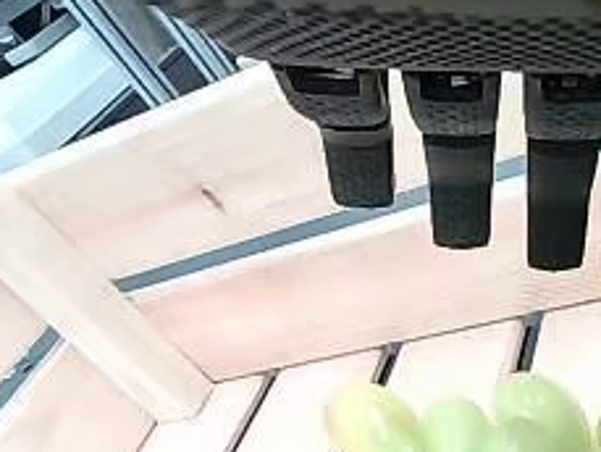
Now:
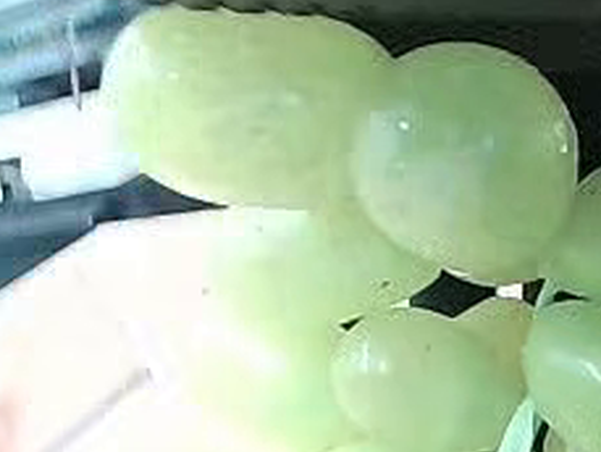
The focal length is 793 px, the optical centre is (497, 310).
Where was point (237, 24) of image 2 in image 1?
moved
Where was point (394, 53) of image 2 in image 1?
moved
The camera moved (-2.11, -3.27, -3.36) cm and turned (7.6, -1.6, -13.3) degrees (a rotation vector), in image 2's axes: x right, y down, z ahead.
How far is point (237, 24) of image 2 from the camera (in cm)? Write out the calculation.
Same point in image 1: it moved, so can't triangulate
Estimated depth ≈ 7.4 cm
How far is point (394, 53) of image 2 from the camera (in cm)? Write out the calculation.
Same point in image 1: it moved, so can't triangulate
Estimated depth ≈ 7.9 cm
